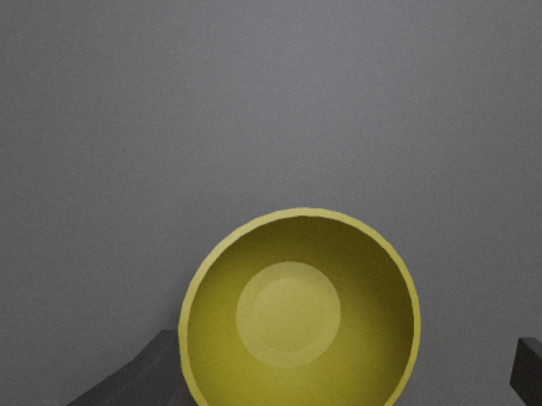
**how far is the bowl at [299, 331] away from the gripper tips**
2.5 in

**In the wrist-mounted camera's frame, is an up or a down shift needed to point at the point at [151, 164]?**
up

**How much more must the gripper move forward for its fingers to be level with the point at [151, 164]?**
2.6 in

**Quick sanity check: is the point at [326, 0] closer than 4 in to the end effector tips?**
no

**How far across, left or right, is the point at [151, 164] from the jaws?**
left: 3.3 in

